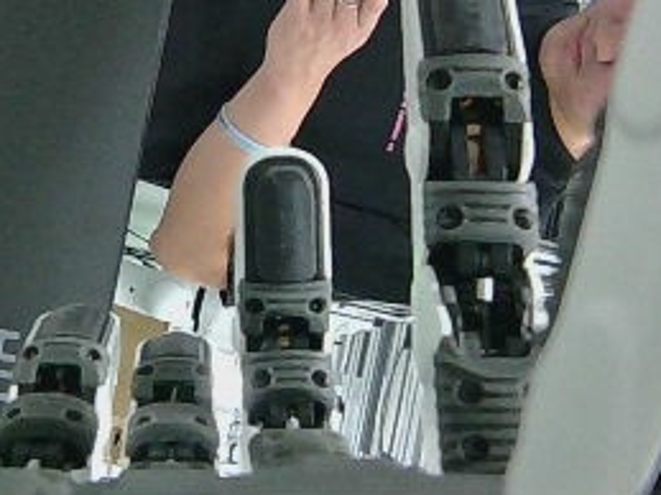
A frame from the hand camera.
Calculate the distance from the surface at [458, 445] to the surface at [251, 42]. 39.0 inches.
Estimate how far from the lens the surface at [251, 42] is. 44.6 inches.
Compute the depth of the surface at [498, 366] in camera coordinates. 7.0 inches.
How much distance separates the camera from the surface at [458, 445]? 6.9 inches.
